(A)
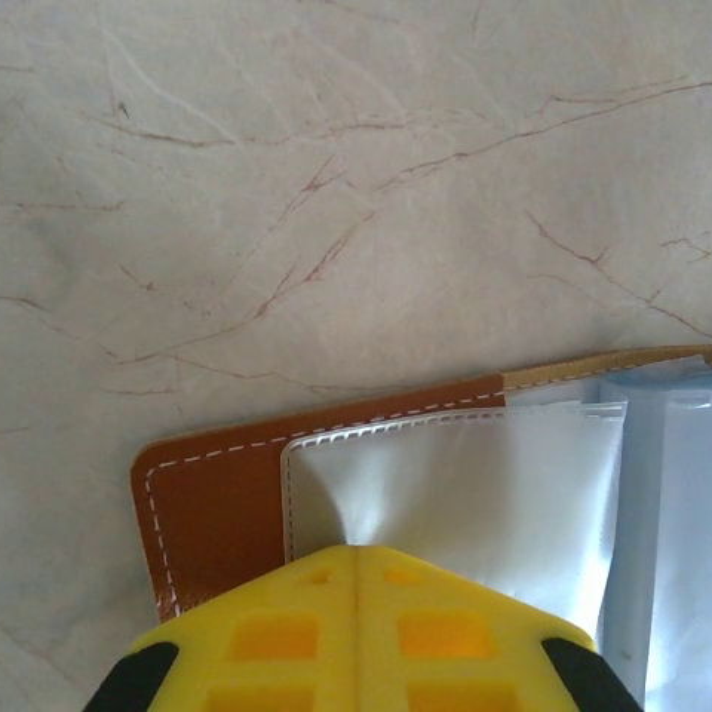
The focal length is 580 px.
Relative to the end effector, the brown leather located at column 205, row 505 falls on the left.
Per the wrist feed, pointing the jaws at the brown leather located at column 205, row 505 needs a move up.
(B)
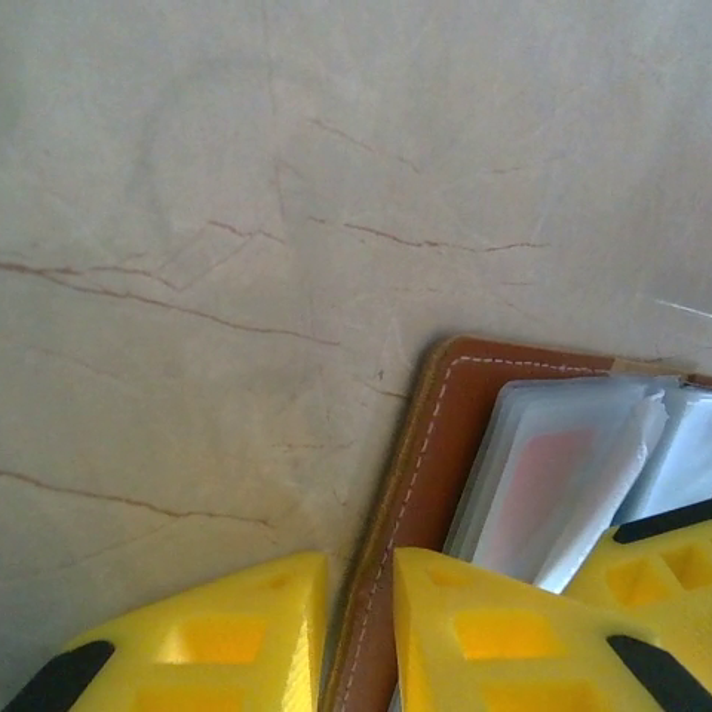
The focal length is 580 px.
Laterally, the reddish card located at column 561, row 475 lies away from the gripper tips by 0.04 m right.
